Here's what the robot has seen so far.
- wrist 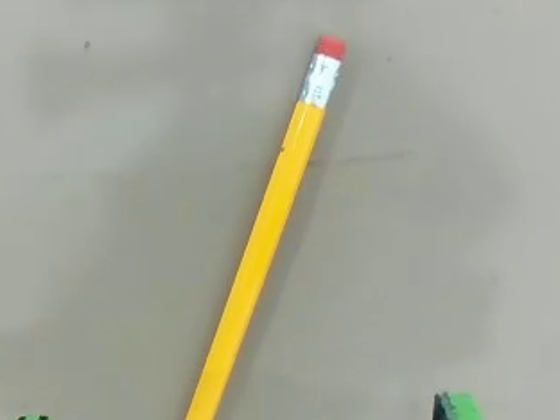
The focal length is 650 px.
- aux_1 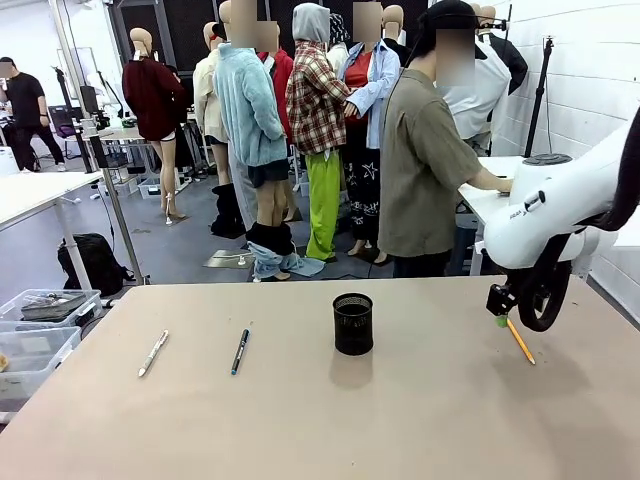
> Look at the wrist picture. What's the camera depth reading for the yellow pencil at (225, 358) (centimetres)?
That's 17.2 cm.
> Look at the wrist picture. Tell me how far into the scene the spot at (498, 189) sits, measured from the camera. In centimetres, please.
Close to 18.1 cm.
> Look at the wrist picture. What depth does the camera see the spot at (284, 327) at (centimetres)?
The camera is 18.0 cm from the spot at (284, 327).
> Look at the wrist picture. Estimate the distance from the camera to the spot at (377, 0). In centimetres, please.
Its depth is about 16.2 cm.
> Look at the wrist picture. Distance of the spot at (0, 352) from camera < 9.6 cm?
No.
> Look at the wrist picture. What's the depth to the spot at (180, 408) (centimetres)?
Around 18.0 cm.
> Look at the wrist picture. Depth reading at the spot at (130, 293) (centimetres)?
Close to 16.9 cm.
